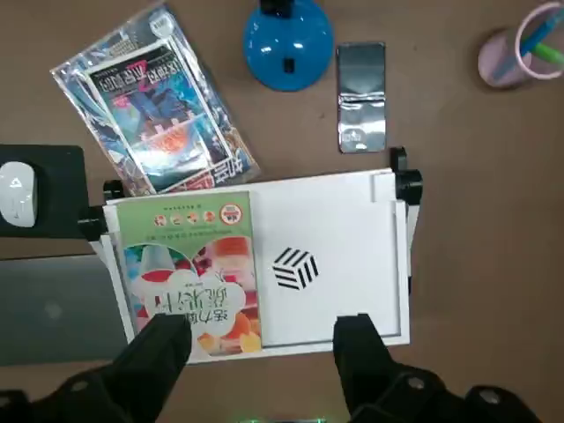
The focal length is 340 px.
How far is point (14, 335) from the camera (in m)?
0.642
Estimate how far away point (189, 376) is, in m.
0.666
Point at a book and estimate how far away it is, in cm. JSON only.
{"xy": [187, 260], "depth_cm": 47.4}
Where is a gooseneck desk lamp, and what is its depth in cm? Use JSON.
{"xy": [288, 33], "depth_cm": 51.2}
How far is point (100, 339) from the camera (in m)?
0.642
